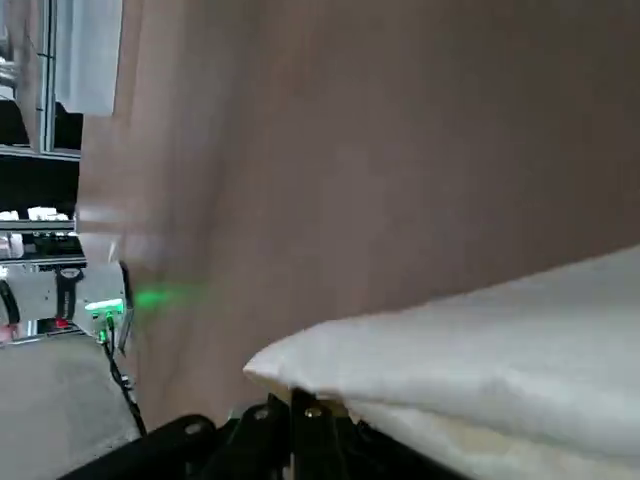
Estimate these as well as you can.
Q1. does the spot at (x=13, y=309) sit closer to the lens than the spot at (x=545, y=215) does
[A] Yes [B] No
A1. [B]

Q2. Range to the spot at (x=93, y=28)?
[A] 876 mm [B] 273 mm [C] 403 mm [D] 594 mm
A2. [A]

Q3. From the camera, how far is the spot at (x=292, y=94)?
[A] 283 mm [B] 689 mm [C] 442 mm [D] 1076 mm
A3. [C]

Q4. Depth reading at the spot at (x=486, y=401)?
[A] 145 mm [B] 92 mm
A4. [A]

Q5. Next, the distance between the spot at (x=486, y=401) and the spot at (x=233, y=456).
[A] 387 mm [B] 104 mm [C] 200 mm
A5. [B]

